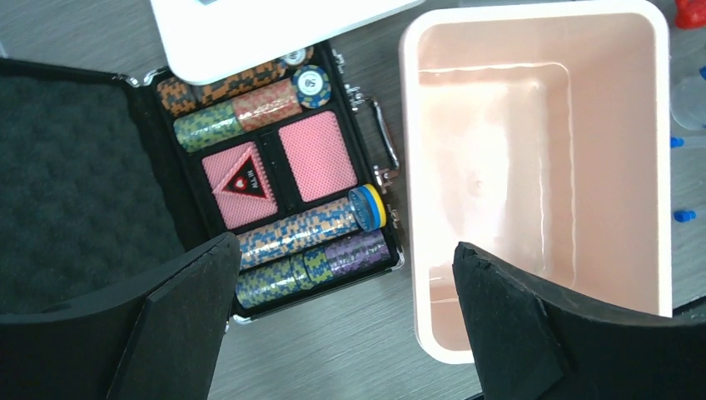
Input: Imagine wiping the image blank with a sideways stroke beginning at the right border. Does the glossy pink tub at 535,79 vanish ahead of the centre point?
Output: yes
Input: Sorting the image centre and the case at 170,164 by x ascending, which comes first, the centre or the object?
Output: the object
